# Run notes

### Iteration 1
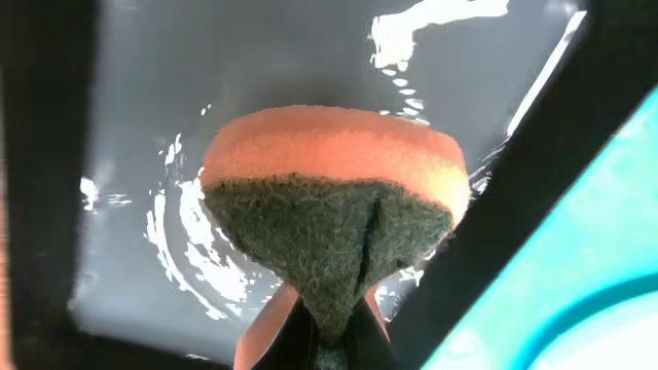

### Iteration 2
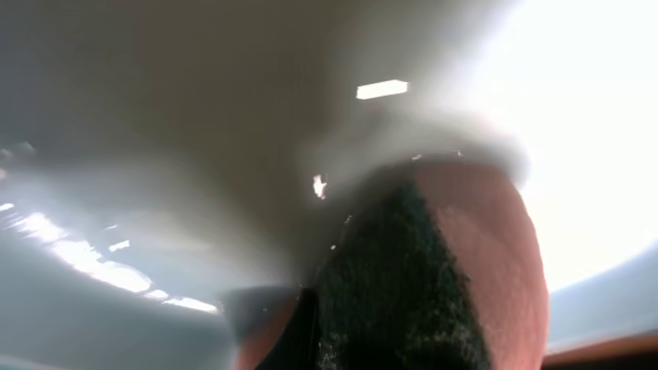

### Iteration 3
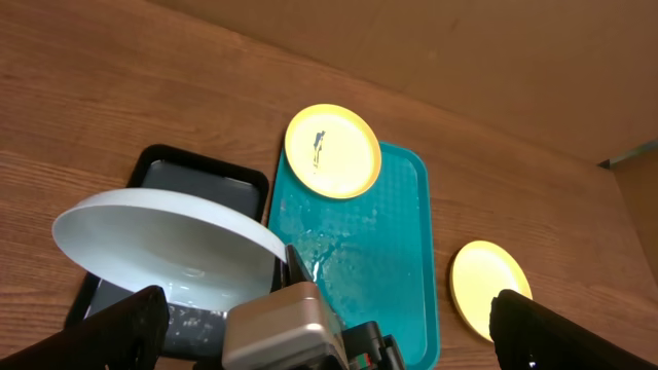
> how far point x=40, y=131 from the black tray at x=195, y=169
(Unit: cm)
21.1 cm
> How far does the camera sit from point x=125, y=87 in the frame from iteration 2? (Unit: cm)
6.1 cm
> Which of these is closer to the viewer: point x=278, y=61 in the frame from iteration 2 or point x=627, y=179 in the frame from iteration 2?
point x=278, y=61 in the frame from iteration 2
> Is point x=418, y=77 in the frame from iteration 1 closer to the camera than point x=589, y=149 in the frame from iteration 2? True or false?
false
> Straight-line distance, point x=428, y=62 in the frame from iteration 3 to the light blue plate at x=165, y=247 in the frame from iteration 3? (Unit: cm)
64.0 cm
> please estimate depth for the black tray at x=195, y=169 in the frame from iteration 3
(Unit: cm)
51.9 cm
